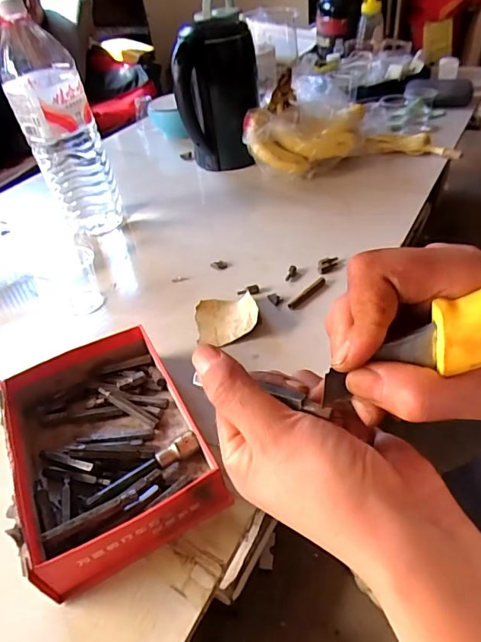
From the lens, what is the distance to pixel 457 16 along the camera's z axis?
190.2 centimetres

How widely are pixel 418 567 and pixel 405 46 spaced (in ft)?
4.347

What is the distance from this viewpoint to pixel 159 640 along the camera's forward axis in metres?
0.318

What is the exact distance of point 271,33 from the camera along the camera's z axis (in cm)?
124.3

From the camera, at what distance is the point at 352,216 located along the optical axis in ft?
2.311

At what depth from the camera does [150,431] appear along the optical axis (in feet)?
1.415

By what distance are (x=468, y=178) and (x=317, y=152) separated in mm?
1038

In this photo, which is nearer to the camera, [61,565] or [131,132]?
[61,565]

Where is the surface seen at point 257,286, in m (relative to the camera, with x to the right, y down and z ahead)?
(0.022, -0.045, 0.589)

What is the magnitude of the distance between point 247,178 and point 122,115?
0.848 m

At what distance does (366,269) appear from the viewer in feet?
0.565

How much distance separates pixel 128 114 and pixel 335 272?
1.178 metres

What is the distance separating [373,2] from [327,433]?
1.328m

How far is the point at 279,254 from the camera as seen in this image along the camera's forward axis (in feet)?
2.150

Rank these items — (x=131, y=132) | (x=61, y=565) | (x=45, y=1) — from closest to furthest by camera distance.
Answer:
(x=61, y=565) < (x=131, y=132) < (x=45, y=1)

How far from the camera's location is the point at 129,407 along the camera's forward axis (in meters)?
0.447

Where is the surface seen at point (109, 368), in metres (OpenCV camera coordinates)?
(-0.142, 0.051, 0.488)

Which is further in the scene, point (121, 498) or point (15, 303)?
point (15, 303)

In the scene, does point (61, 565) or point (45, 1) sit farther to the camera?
point (45, 1)

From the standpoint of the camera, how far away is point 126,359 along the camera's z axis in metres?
0.493

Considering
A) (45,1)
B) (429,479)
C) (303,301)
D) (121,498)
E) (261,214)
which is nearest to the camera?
(429,479)

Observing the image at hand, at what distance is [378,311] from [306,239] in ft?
1.693

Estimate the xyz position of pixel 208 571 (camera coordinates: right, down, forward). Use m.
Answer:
(-0.024, 0.191, 0.346)
